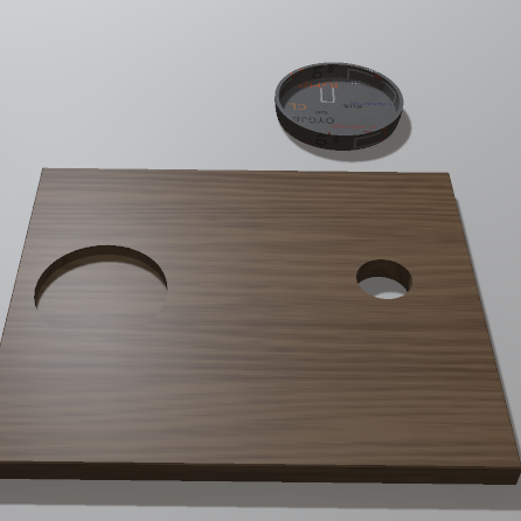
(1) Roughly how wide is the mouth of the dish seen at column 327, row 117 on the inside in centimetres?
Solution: 5.6 centimetres.
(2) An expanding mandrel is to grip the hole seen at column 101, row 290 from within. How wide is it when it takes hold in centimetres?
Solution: 4.9 centimetres.
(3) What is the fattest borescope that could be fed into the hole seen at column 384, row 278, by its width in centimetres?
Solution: 2.1 centimetres.
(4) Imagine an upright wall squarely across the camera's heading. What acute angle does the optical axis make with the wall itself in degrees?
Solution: 46°.
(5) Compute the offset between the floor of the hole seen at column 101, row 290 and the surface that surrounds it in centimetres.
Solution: 0.5 centimetres.
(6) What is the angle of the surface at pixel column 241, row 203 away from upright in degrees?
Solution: 90°.
